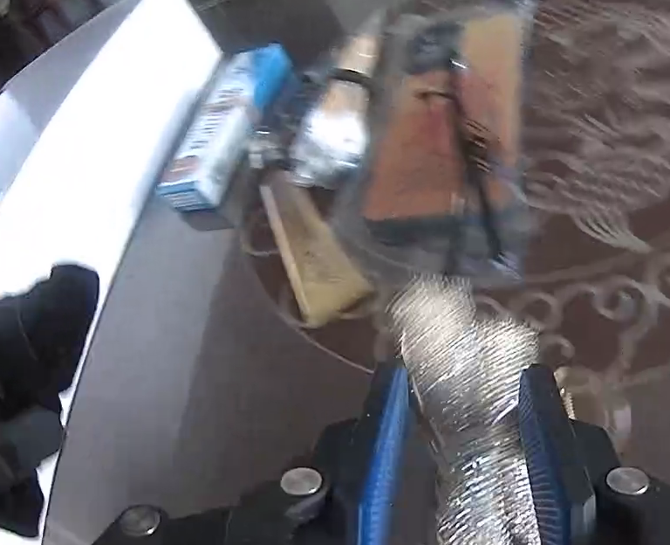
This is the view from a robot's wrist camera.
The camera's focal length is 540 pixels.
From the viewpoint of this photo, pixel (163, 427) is 26.2 centimeters away.
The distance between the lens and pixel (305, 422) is 22.2 centimeters.
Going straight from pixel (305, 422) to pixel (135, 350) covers 13.6 centimeters.
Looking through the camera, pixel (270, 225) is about 30.1 centimeters away.
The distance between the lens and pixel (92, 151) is 36.5 centimeters.
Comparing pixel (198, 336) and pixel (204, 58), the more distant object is pixel (204, 58).
